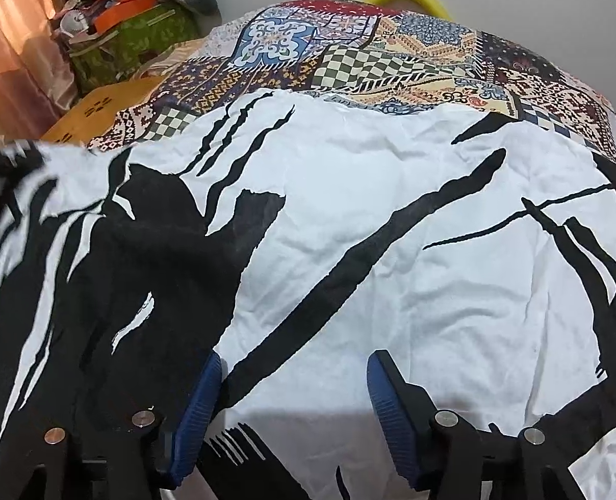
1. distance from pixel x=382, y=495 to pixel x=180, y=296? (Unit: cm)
The segment joining pixel x=382, y=495 and pixel x=180, y=296 has a length of 11.4 cm.
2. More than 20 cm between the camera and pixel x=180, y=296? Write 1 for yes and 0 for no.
0
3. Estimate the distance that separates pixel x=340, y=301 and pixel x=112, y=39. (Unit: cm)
The segment joining pixel x=340, y=301 and pixel x=112, y=39 has a length of 151.4 cm.
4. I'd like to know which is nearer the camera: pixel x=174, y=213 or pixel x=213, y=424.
Measured from the camera, the closer of pixel x=174, y=213 and pixel x=213, y=424 is pixel x=213, y=424.
